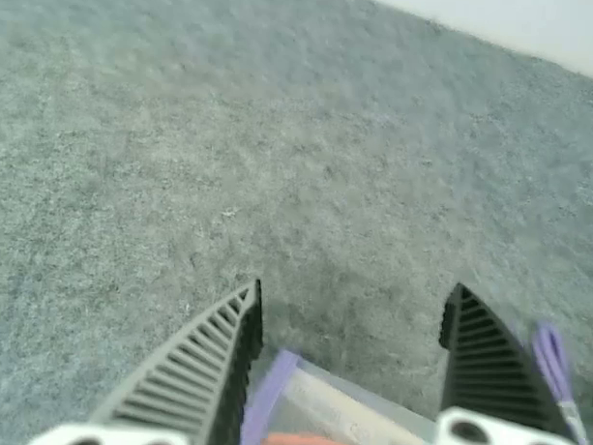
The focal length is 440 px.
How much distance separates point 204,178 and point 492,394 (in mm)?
247

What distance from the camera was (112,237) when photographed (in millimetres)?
263

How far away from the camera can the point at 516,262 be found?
0.349 m

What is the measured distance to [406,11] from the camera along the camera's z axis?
1.570 feet

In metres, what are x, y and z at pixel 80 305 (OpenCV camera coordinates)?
(-0.118, 0.045, 0.240)

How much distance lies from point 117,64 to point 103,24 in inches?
1.70

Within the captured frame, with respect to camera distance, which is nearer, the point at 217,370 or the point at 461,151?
the point at 217,370

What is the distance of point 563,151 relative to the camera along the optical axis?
0.439 meters

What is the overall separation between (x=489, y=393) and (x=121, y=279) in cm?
21.6

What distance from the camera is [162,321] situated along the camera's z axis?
0.814ft

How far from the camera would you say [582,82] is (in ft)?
1.683

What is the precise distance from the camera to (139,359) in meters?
0.236

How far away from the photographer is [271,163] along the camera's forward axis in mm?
326

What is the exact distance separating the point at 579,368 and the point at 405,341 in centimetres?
14.2

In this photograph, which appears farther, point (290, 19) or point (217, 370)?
point (290, 19)

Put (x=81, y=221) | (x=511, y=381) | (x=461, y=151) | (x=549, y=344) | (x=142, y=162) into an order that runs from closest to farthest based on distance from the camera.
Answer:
(x=511, y=381), (x=81, y=221), (x=142, y=162), (x=549, y=344), (x=461, y=151)

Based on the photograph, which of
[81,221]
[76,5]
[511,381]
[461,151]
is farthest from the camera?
[461,151]

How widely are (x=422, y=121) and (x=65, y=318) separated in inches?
12.71

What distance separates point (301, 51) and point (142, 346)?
0.287 m

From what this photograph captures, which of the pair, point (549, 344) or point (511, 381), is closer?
point (511, 381)

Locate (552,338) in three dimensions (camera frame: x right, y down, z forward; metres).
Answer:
(0.189, 0.085, 0.323)

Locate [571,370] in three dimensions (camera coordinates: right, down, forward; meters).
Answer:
(0.198, 0.107, 0.314)

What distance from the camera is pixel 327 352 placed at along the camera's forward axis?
267mm
